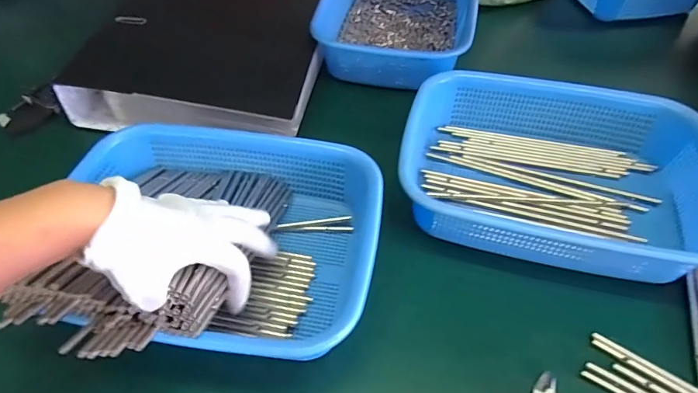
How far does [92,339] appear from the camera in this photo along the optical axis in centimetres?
30.6

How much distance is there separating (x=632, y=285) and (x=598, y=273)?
0.04m

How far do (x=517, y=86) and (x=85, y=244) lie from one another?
1.464ft

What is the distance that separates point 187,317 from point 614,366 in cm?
33.3

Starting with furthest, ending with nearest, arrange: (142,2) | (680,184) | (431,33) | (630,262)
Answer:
(431,33), (142,2), (680,184), (630,262)

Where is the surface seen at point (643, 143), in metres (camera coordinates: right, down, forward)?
(0.317, -0.058, 0.497)

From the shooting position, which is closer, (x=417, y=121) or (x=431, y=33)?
(x=417, y=121)

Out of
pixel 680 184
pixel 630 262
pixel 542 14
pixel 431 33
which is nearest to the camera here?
pixel 630 262

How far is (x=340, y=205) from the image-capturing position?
471mm

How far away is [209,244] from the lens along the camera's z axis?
328mm

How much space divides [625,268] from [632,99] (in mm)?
195

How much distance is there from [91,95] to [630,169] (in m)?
0.64

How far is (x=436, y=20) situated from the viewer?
0.68 m

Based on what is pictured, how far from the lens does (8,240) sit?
23.5 centimetres

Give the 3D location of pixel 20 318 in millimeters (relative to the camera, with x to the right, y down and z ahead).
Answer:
(-232, 86, 317)

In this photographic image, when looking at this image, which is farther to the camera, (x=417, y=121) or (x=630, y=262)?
(x=417, y=121)

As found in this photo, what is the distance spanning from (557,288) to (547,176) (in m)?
0.12

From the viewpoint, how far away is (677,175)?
1.500 feet

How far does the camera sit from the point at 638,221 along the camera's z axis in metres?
0.46

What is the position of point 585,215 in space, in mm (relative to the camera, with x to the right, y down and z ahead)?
(231, 18, 452)

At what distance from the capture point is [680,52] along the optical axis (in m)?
0.71

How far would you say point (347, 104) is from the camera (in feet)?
1.96

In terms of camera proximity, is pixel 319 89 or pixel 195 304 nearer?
pixel 195 304
